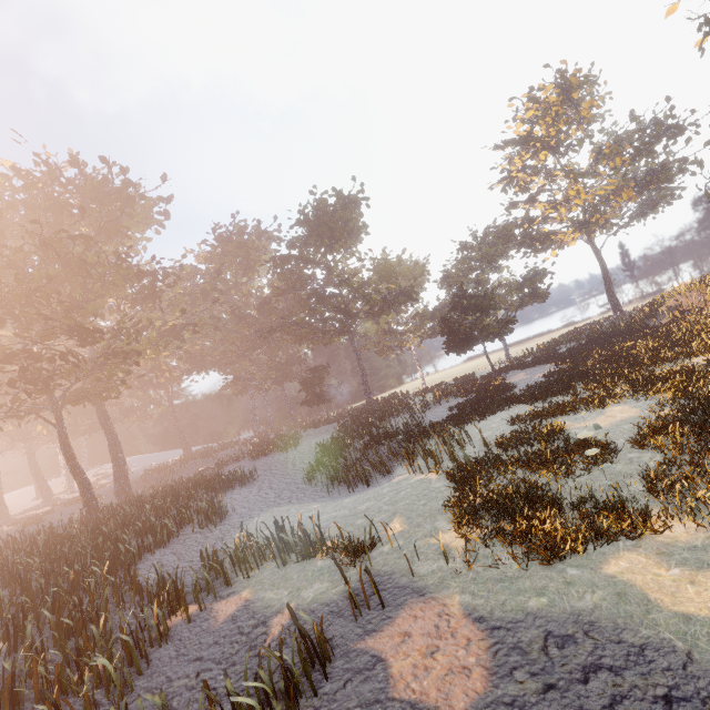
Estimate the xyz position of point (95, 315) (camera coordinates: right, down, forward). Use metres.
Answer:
(-17.02, -2.59, 23.33)

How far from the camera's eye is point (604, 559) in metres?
6.75

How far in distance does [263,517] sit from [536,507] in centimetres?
1338

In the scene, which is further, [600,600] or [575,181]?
[575,181]

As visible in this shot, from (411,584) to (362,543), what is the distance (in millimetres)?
2998

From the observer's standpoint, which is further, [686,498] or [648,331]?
[648,331]

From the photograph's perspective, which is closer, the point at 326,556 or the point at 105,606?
the point at 326,556

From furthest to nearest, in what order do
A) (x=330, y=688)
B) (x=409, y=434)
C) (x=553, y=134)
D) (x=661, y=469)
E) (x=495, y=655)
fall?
(x=553, y=134)
(x=409, y=434)
(x=661, y=469)
(x=330, y=688)
(x=495, y=655)

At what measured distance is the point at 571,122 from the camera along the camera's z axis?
44.2 metres

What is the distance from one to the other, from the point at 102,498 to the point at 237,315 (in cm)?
2815

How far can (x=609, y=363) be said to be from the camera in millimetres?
22188

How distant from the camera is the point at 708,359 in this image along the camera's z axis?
15.5 meters

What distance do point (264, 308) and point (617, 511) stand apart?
157 feet

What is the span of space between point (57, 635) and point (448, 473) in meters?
12.8

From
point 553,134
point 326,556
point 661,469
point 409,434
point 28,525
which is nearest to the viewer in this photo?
point 661,469

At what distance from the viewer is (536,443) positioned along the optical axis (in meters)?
13.8

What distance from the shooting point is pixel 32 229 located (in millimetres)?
29578

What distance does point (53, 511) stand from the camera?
129ft

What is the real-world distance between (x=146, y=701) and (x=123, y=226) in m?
37.4

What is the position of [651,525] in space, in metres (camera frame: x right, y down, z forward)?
(5.86, 3.37, 7.02)

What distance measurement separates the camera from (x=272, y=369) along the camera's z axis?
59062 mm

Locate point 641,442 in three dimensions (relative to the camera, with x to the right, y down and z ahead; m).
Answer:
(8.46, 2.57, 10.48)

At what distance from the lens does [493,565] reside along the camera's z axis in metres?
7.68
